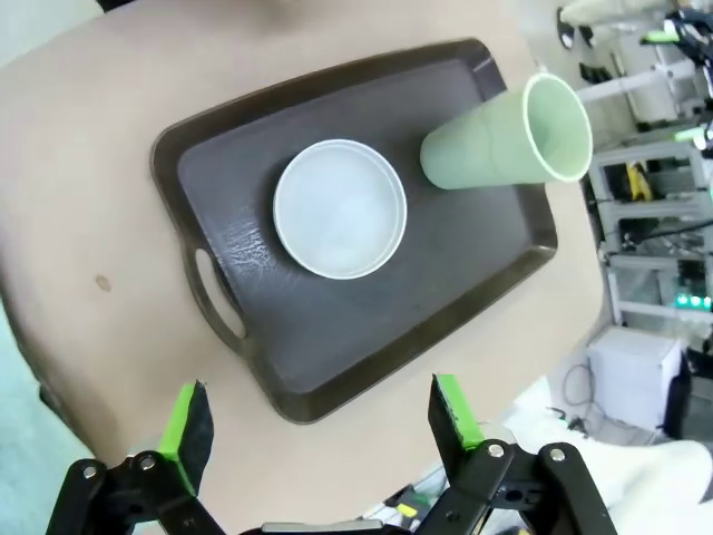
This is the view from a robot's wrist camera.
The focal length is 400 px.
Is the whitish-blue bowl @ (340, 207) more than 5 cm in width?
Yes.

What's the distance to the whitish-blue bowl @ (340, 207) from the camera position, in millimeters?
360 mm or so.

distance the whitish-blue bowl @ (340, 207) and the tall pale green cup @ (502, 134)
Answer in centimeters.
approx 16 cm

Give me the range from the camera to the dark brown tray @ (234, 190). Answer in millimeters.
It's roughly 339 mm from the lens.

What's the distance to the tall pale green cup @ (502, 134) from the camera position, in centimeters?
The camera is 28 cm from the tall pale green cup @ (502, 134).

